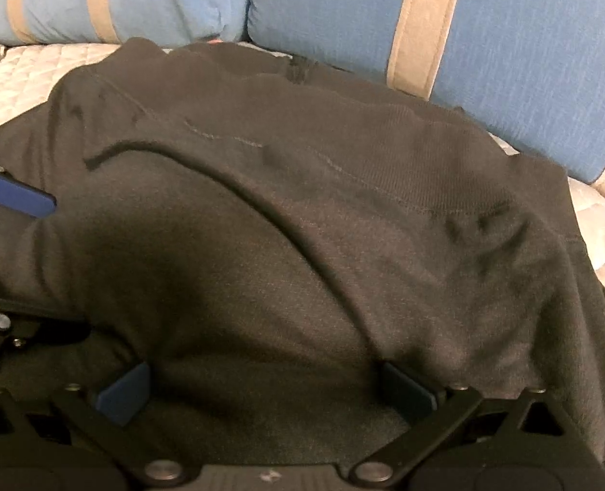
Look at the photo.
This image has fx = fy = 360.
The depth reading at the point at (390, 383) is 11.0 cm.
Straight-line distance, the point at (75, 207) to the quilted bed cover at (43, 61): 41.4 cm.
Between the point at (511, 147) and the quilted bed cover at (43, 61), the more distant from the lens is the quilted bed cover at (43, 61).
